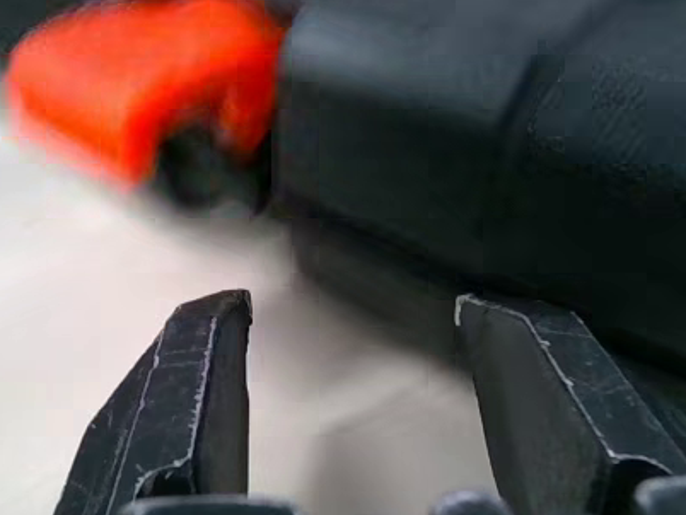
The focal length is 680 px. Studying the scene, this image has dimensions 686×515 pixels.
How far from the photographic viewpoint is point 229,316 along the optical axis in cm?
9.0

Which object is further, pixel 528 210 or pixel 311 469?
pixel 311 469

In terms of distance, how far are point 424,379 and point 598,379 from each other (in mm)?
56

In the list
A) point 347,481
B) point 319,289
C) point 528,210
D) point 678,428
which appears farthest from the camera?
point 319,289

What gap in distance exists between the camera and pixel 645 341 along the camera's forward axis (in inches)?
3.46

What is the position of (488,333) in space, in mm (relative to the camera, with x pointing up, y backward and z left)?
(-11, -97, -21)

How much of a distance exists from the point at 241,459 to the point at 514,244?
4.6 cm

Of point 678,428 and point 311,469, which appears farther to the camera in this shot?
point 311,469

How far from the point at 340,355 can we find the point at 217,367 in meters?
0.056

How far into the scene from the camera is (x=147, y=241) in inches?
5.91

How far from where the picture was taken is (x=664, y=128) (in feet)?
0.250

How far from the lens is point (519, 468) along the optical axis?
8.2 centimetres

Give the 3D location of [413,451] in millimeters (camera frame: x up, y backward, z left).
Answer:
(-33, -115, -12)

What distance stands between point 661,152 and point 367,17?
0.044 metres

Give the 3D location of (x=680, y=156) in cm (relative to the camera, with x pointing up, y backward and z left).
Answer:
(1.1, -7.5, -3.6)

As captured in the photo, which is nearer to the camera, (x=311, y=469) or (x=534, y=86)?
(x=534, y=86)

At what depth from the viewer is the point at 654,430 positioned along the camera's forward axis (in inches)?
2.56

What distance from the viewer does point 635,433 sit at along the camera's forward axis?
6.4 cm

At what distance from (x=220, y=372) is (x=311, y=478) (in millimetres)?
45

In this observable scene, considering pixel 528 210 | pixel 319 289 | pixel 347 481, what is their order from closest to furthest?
pixel 528 210 → pixel 347 481 → pixel 319 289

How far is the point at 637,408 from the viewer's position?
0.068m

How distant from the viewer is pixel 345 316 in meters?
0.136

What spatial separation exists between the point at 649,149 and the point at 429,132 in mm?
27
